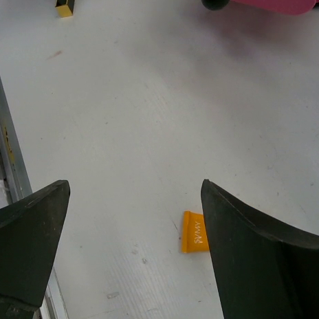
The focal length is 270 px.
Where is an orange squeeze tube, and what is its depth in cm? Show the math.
Pixel: (194, 232)
Edges: (195, 213), (195, 251)
Apparent size = 251 − 213 = 38 px
Physical size ≈ 4.1 cm
Distance = focal length × physical size ÷ apparent size = 270 × 4.1 ÷ 38 = 29.1 cm
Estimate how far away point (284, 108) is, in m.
0.332
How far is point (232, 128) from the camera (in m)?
0.338
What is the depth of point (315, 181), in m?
0.296
